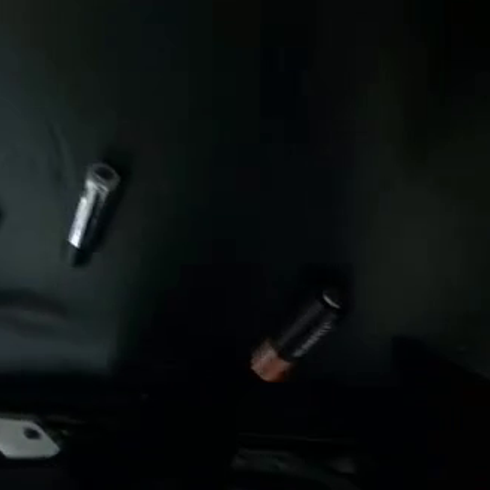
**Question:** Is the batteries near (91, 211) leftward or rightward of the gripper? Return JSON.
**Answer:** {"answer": "left"}

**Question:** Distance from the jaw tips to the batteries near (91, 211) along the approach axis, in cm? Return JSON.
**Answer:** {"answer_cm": 6.7}

